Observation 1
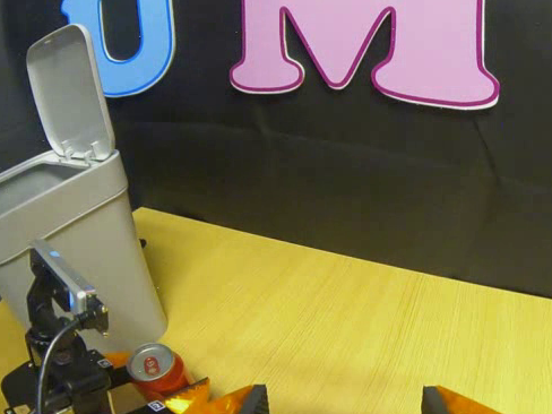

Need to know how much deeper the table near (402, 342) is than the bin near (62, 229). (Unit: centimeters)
10.4 centimetres
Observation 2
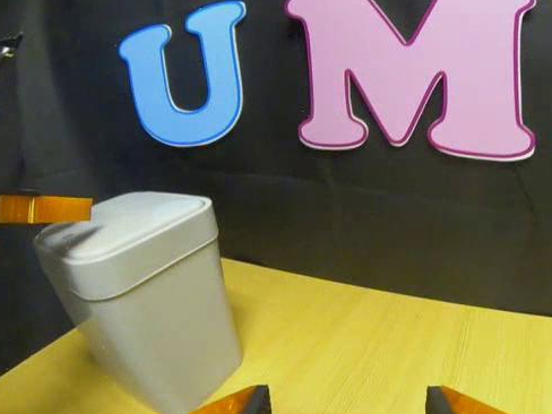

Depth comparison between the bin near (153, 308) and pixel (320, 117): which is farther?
pixel (320, 117)
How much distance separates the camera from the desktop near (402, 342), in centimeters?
52.6 centimetres
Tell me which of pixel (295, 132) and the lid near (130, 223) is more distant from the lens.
pixel (295, 132)
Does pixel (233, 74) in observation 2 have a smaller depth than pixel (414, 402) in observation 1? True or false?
false
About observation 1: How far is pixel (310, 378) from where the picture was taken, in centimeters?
40.2 centimetres
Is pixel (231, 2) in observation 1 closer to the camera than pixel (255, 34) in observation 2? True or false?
true
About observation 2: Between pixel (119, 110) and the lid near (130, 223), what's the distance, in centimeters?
54.0 centimetres
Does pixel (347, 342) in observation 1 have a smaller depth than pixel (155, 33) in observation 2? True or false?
true
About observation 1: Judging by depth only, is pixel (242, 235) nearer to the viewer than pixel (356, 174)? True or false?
false
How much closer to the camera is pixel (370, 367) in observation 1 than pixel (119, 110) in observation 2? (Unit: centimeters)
39.5 centimetres
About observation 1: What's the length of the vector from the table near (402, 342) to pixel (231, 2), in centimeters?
60.4 centimetres
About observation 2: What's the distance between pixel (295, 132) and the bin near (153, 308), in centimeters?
39.3 centimetres
